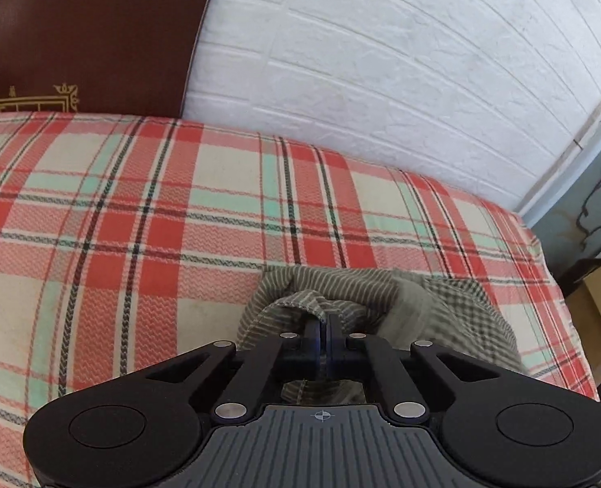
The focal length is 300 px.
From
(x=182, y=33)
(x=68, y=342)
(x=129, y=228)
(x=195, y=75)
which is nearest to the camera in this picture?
(x=68, y=342)

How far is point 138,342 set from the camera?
19.4 centimetres

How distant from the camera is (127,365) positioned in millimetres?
180

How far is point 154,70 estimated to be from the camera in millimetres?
317

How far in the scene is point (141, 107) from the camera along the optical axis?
34.9 cm

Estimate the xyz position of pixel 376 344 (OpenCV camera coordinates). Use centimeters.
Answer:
(2.5, 3.3, 9.5)

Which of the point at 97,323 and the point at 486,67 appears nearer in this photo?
the point at 97,323

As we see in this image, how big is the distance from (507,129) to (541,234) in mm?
466

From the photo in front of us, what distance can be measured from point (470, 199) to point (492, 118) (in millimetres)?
157

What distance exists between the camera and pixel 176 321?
8.50 inches

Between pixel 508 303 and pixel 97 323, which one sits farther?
pixel 508 303

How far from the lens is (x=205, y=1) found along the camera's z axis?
0.262 meters

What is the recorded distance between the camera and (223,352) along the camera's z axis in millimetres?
87

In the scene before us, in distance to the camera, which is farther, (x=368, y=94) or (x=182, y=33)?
(x=368, y=94)

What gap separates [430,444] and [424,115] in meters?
0.489

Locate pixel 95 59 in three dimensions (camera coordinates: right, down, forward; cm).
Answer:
(-27.5, -23.9, 27.7)

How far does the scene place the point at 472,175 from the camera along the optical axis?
542 mm

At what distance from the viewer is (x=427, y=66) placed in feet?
1.202

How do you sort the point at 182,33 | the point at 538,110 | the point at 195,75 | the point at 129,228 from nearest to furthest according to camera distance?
the point at 129,228 < the point at 182,33 < the point at 195,75 < the point at 538,110

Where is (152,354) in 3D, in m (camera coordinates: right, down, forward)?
(-0.107, 0.079, 0.193)

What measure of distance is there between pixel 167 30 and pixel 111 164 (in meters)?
0.176

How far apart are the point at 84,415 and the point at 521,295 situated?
523 mm

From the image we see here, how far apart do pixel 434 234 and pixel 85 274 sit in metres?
0.403
